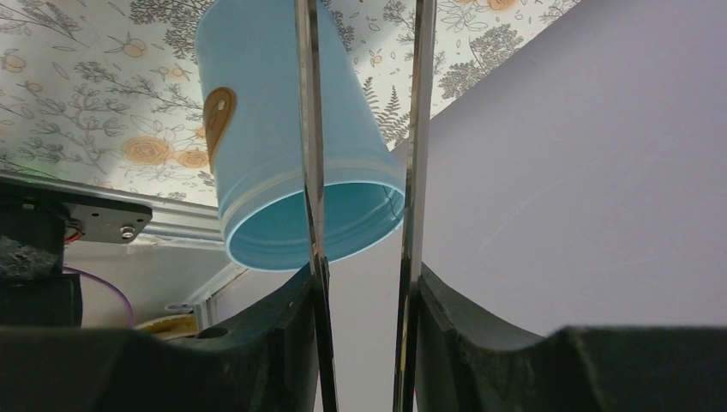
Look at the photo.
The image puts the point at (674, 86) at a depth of 30.0 centimeters.
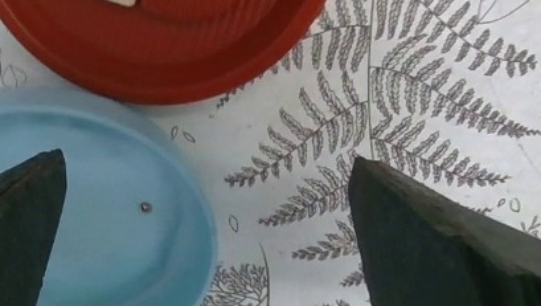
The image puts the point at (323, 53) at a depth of 18.3 centimeters.
